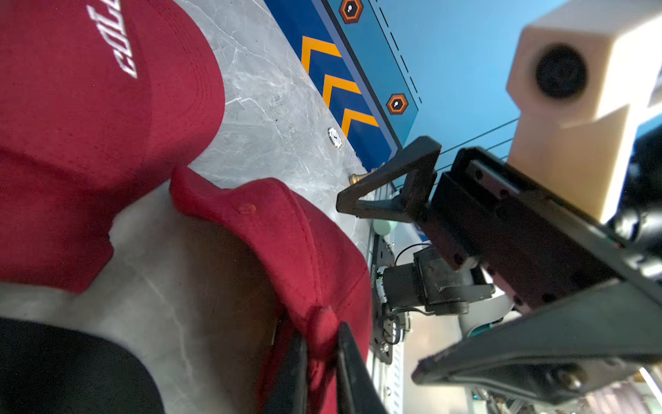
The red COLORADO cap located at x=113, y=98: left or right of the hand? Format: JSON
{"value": "left"}
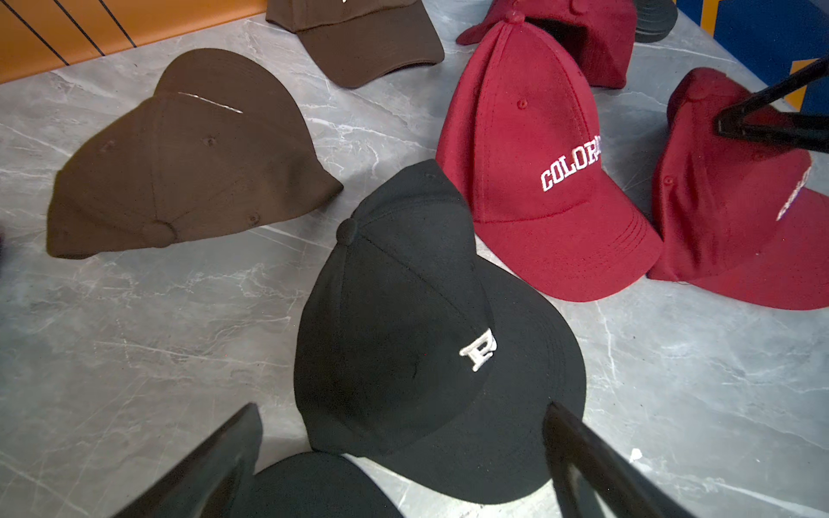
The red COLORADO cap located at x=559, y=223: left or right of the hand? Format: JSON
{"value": "right"}
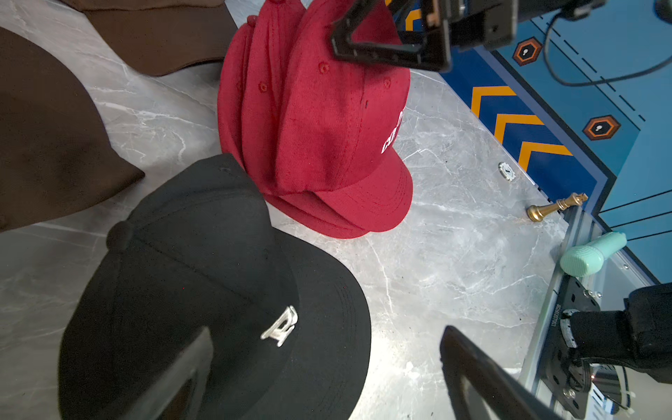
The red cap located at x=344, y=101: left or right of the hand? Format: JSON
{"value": "right"}
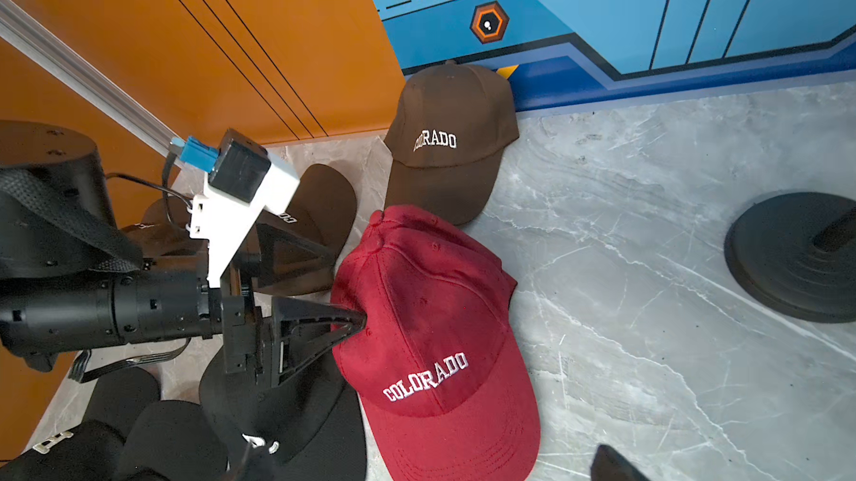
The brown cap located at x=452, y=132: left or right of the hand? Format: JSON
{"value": "right"}
